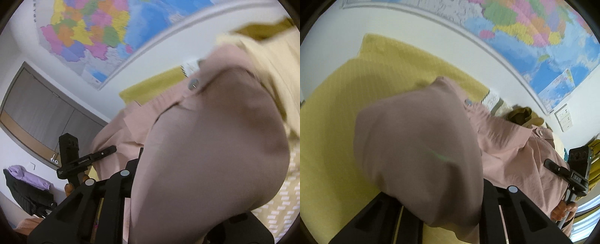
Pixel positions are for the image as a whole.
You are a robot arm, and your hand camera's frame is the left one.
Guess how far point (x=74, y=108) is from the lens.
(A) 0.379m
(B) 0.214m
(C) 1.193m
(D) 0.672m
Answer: C
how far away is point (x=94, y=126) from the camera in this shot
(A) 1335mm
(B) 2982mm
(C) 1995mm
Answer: A
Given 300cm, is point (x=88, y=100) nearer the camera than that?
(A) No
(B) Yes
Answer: B
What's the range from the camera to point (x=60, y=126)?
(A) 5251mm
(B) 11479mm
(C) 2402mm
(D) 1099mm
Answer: D
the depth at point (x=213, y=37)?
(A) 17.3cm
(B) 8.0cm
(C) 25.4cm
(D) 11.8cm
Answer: A
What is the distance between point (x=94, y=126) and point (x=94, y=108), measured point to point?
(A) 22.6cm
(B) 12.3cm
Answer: A
